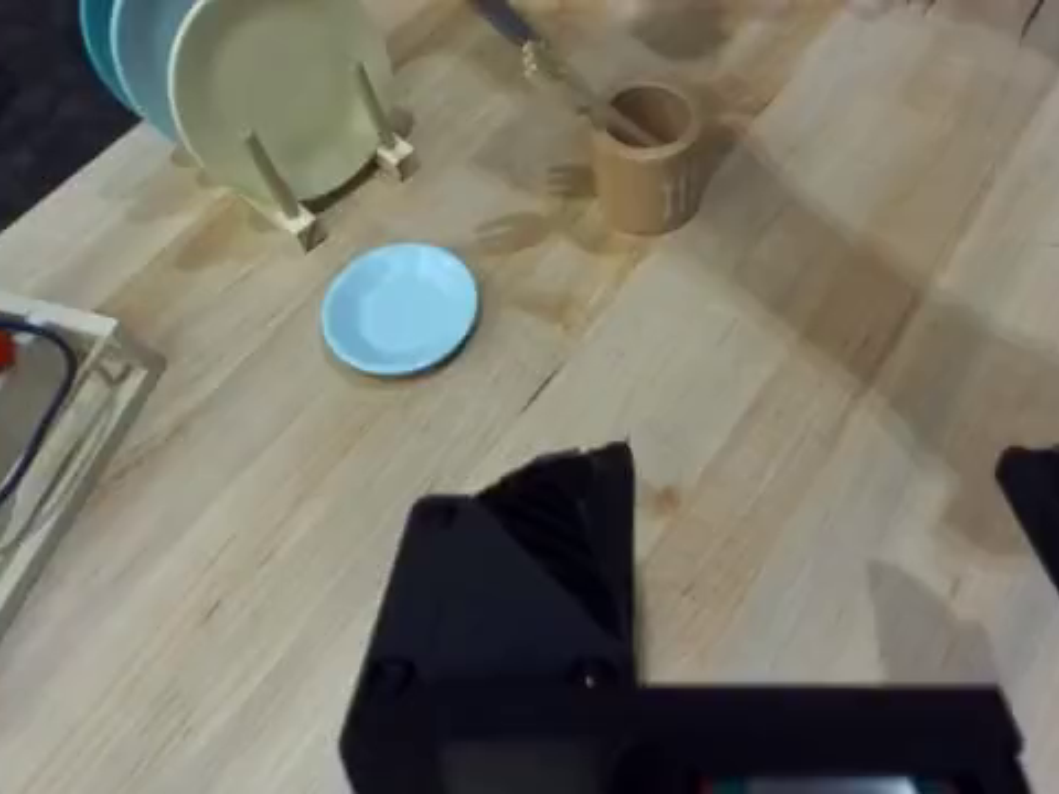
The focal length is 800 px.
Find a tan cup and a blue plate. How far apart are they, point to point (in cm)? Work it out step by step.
Tan cup: at (649, 177), depth ≈ 40.9 cm
Blue plate: at (404, 298), depth ≈ 42.2 cm
Offset across the image ≈ 14.2 cm
Depth offset = 42.2 − 40.9 = 1.3 cm
Straight-line distance = √(offset across the image² + depth offset²) = √(14.2² + 1.3²) = 14.3 cm
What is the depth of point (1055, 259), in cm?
43.0
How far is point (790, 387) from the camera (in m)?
0.398
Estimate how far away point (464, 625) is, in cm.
11.5
